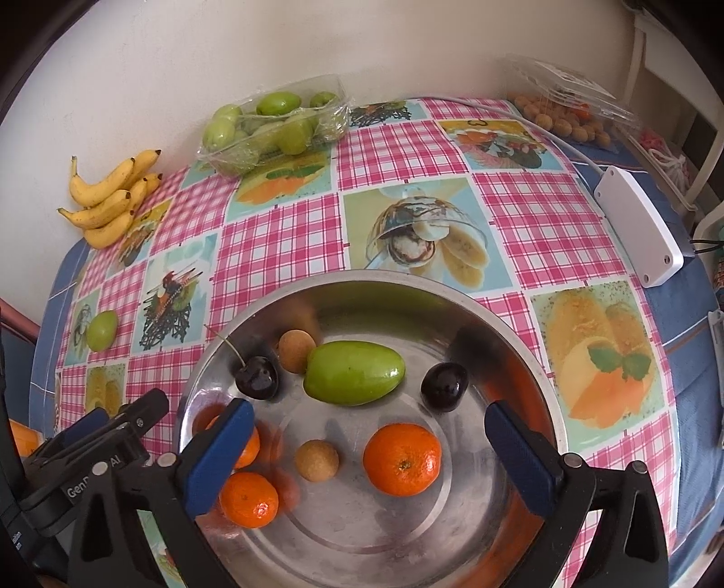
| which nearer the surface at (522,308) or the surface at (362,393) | surface at (362,393) |
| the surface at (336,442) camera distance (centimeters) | 15.8 |
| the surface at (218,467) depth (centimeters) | 7.4 |
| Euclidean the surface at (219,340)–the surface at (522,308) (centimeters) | 20.3 |
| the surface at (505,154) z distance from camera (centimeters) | 22.7 |
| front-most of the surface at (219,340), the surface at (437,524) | surface at (437,524) |
